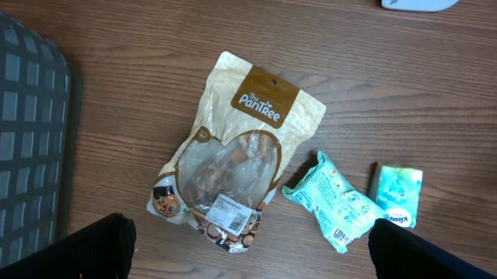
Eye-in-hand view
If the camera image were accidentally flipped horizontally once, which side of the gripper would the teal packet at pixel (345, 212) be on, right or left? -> left
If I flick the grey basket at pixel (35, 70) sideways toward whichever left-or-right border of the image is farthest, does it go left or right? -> right
